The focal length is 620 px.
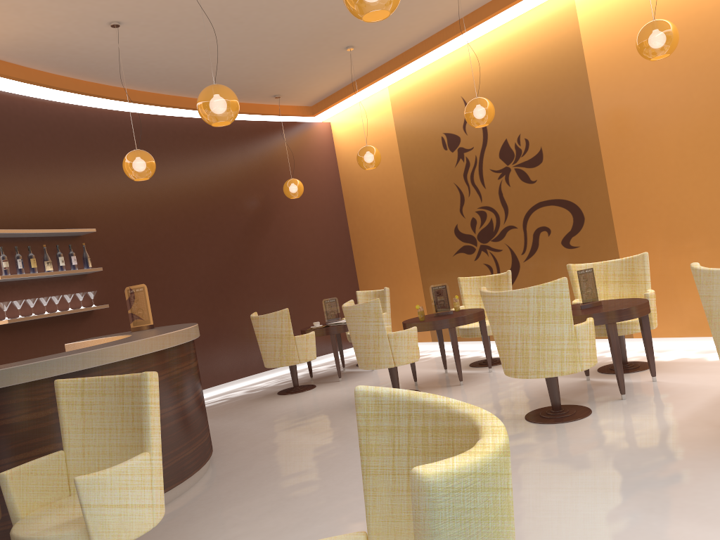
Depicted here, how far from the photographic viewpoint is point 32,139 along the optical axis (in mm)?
6788

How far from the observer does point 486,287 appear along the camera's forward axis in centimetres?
746

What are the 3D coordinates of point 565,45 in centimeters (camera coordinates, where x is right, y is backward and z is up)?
(223, -676, 243)

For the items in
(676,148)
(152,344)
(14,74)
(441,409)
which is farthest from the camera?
(14,74)

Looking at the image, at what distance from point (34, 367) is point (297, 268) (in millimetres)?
6187

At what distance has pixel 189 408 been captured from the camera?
14.7 feet

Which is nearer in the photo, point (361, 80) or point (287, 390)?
point (287, 390)

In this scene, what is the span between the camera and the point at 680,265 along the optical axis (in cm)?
610

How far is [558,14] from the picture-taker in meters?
6.77

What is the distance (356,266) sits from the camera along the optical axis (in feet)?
33.7

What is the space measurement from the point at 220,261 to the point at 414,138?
3.22m

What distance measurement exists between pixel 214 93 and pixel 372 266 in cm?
584

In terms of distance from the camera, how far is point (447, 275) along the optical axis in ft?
28.3

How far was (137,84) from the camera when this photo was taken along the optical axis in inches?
300

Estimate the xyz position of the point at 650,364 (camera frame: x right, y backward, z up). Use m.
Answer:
(2.36, -5.06, -0.77)

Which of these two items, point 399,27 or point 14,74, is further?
point 399,27

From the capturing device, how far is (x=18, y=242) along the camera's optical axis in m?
6.44

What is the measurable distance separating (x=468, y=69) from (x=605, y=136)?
2109mm

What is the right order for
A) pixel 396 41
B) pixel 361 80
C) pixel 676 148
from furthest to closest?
pixel 361 80 → pixel 396 41 → pixel 676 148

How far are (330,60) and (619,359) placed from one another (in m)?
5.20

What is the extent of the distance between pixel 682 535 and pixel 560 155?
201 inches

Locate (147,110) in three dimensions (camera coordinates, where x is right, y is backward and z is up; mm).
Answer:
(-2827, -8287, 2117)

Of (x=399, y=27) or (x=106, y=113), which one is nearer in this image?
(x=399, y=27)
